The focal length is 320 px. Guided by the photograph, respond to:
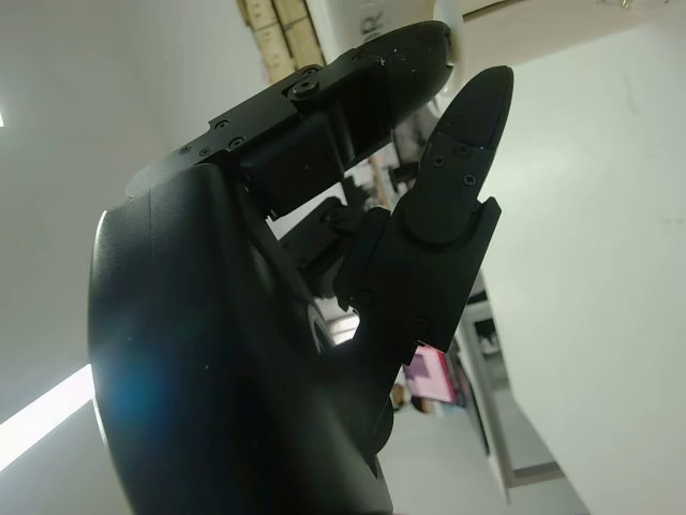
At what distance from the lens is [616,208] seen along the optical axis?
22.3 centimetres

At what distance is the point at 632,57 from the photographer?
171 millimetres

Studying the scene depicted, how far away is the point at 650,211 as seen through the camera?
195 mm

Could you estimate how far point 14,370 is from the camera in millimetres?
1647

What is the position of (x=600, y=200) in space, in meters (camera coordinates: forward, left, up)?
(0.237, -0.200, 0.037)

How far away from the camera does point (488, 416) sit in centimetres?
101.4

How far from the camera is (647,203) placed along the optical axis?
19.5 centimetres

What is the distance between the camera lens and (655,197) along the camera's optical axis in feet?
0.61

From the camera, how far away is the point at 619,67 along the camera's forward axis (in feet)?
0.60

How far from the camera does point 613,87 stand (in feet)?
0.63
